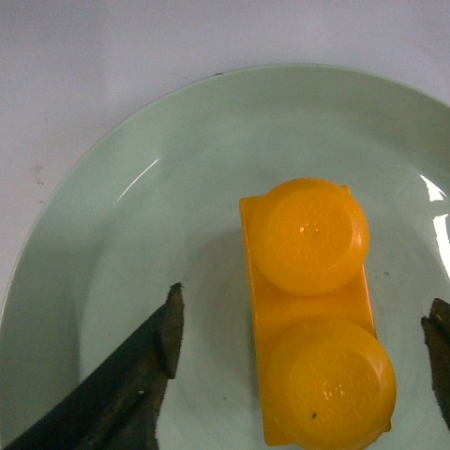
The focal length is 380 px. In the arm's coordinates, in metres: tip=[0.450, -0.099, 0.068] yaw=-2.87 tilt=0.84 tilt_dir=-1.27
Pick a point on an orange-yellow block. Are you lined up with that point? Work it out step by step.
Orange-yellow block: pixel (314, 315)
Where the gripper would land if it went straight down: (301, 319)
Error right in the image ~ 0.003 m
Error up in the image ~ 0.000 m
Image right, in the arm's axes = (cos(yaw), sin(yaw)) = (cos(-2.87), sin(-2.87)) = (-0.963, -0.268)
Image up, in the arm's axes = (-sin(yaw), cos(yaw)) = (0.268, -0.963)
Move = error right * image right + error up * image up = 0.003 * (-0.963, -0.268) + 0.000 * (0.268, -0.963) = (-0.003, -0.001) m
Goal = tip + move = (0.450, -0.099) + (-0.003, -0.001) = (0.447, -0.100) m
Distance to move = sqrt((-0.003)**2 + (-0.001)**2) = 0.003 m
Lined up (within 0.02 m)? 0.003 < 0.02, so yes
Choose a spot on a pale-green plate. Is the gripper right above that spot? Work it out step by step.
Pale-green plate: pixel (101, 235)
Where the gripper would land if it went straight down: (301, 319)
Error right in the image ~ -0.067 m
Error up in the image ~ 0.032 m
Image right, in the arm's axes = (cos(yaw), sin(yaw)) = (cos(-2.87), sin(-2.87)) = (-0.963, -0.268)
Image up, in the arm's axes = (-sin(yaw), cos(yaw)) = (0.268, -0.963)
Move = error right * image right + error up * image up = -0.067 * (-0.963, -0.268) + 0.032 * (0.268, -0.963) = (0.073, -0.013) m
Goal = tip + move = (0.450, -0.099) + (0.073, -0.013) = (0.523, -0.112) m
Distance to move = sqrt(0.073**2 + (-0.013)**2) = 0.074 m
Lined up (within 0.02 m)? 0.074 >= 0.02, so no
